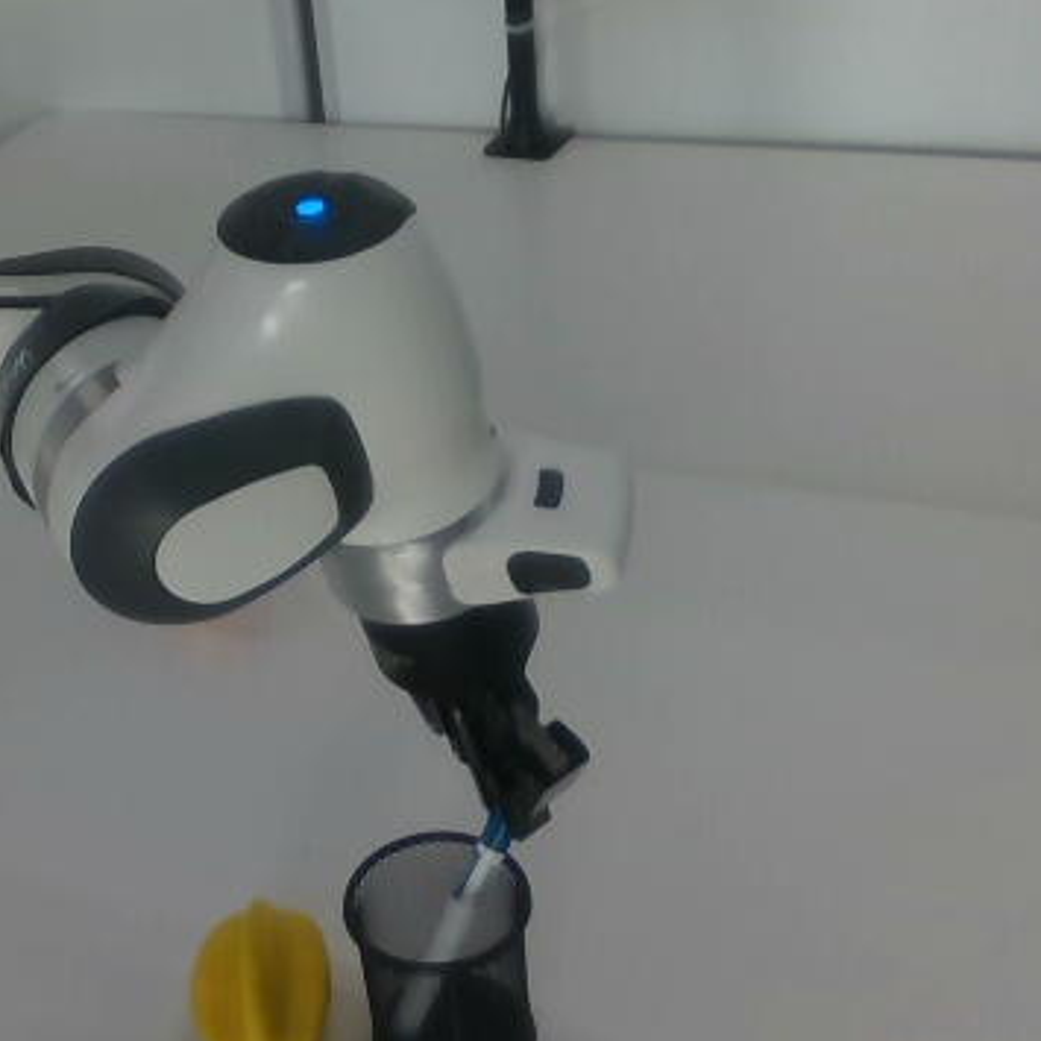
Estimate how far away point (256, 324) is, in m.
0.614
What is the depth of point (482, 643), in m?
0.735
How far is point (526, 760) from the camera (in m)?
0.770
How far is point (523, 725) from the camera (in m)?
0.764
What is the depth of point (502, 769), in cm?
80.8
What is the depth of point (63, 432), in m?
0.638
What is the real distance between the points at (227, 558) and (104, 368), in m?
0.084
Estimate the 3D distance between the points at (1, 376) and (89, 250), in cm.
7.0
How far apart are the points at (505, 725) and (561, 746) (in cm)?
2.5
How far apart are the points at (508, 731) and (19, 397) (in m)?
0.258
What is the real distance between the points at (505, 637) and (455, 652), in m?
0.023
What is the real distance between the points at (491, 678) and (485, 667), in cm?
0.8
